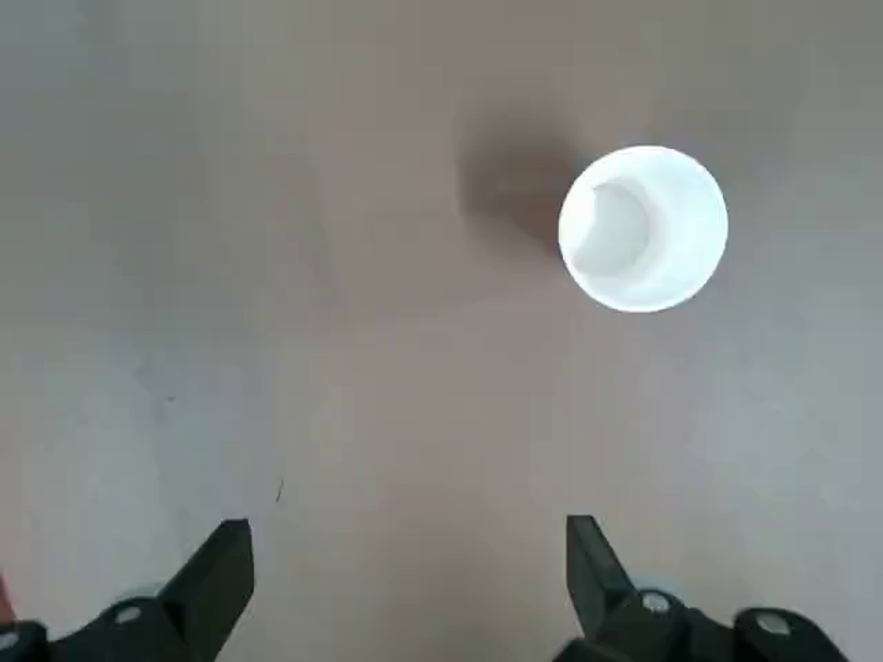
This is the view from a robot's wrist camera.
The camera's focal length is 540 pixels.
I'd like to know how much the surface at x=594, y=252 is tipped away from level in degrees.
Around 5°.
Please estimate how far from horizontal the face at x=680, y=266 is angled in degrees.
Around 84°.
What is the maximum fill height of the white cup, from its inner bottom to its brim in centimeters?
Around 8.5 cm.
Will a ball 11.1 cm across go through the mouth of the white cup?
Nope.
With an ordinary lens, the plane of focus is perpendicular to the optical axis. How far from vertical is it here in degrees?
Around 79°.
